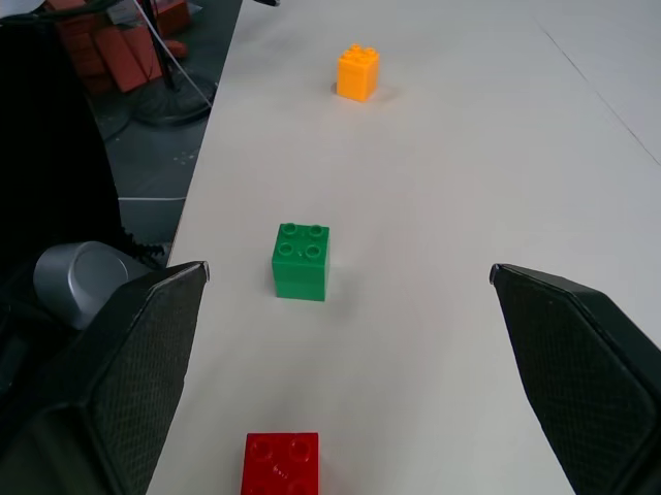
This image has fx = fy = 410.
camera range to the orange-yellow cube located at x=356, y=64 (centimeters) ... 37.9
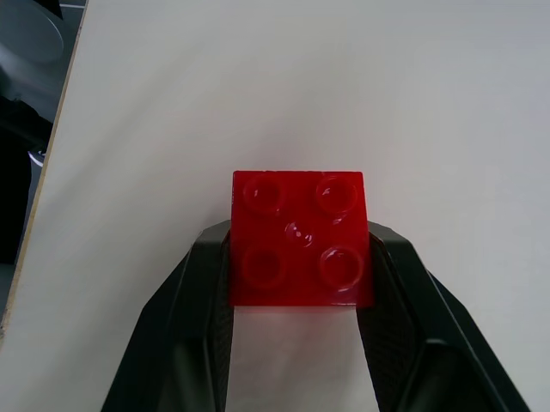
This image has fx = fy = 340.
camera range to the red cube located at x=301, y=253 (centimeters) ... 7.6
